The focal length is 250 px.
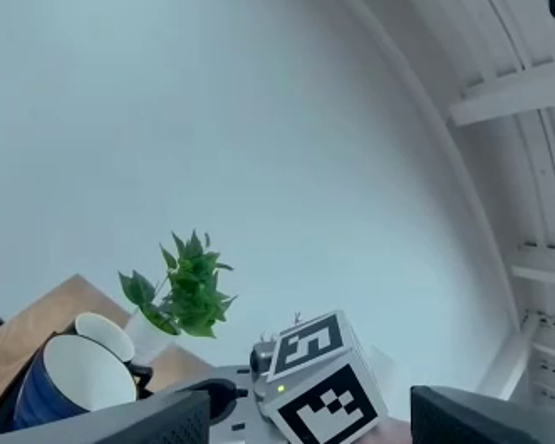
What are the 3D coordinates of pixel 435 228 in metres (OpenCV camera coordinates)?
(1.052, 0.023, 1.513)

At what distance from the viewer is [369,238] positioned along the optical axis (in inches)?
53.32

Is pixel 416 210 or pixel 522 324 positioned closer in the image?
pixel 416 210

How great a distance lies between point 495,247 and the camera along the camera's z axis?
1618mm

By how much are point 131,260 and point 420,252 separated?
1610 millimetres

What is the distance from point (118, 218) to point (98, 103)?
53.5 cm

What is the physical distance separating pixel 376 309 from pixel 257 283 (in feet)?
2.426

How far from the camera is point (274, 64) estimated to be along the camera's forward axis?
1239 millimetres

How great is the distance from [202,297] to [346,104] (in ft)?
4.254

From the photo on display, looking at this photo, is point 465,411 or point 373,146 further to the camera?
point 373,146

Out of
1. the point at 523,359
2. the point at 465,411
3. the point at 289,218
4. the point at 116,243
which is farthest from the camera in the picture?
the point at 523,359

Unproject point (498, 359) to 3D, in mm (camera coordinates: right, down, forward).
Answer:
(2340, 1406, 1848)

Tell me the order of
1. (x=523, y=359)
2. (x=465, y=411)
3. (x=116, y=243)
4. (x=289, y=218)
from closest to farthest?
(x=465, y=411) → (x=116, y=243) → (x=289, y=218) → (x=523, y=359)

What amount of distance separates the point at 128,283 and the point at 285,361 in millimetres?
423

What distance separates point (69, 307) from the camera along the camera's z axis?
16.26 inches

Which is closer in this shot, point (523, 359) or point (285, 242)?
point (285, 242)

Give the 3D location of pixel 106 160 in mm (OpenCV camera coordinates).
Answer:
(-737, -282, 1006)

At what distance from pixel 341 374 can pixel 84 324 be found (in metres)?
0.251

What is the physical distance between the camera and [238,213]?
1.160 meters

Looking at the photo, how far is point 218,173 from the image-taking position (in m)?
1.144

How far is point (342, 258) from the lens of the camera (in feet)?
4.262

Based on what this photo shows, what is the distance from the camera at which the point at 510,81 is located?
1075 millimetres

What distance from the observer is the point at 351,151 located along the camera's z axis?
1.339 metres
